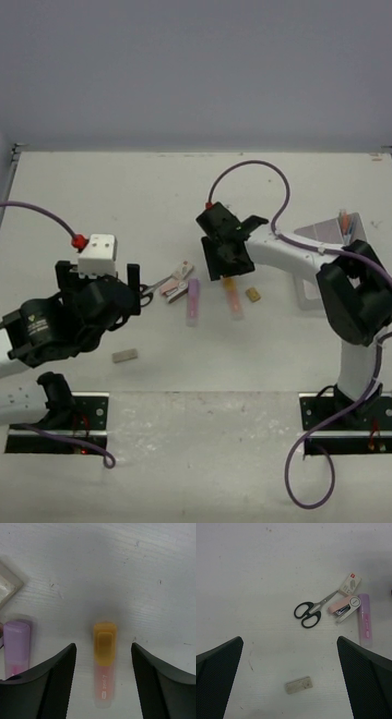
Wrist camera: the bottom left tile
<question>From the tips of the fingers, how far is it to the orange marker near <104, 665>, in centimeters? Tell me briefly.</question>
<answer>The orange marker near <104, 665> lies roughly 3.6 centimeters from the fingertips.</answer>
